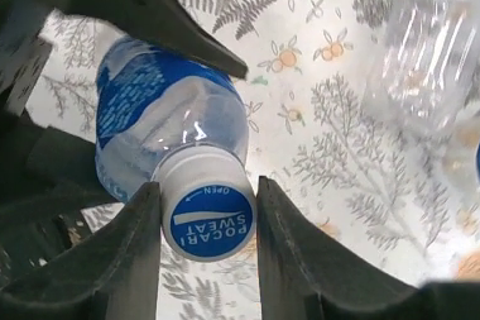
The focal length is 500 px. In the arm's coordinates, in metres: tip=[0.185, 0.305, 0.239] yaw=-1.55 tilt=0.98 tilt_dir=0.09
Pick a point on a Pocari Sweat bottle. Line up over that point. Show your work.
Pocari Sweat bottle: pixel (172, 128)
Going straight down, the gripper lands at: (249, 182)
Error right in the image ≈ -0.017 m
Error up in the image ≈ 0.021 m
Image right, in the arm's axes = (cos(yaw), sin(yaw)) = (cos(-1.55), sin(-1.55)) = (0.021, -1.000)
Image up, in the arm's axes = (-sin(yaw), cos(yaw)) = (1.000, 0.021)
Move = error right × image right + error up × image up = -0.017 × (0.021, -1.000) + 0.021 × (1.000, 0.021) = (0.021, 0.017) m
Goal = tip + move = (0.185, 0.305) + (0.021, 0.017) = (0.206, 0.322) m
Length of the move = √(0.021² + 0.017²) = 0.027 m
Lined up to begin with (within 0.02 m)? 0.027 ≥ 0.02, so no
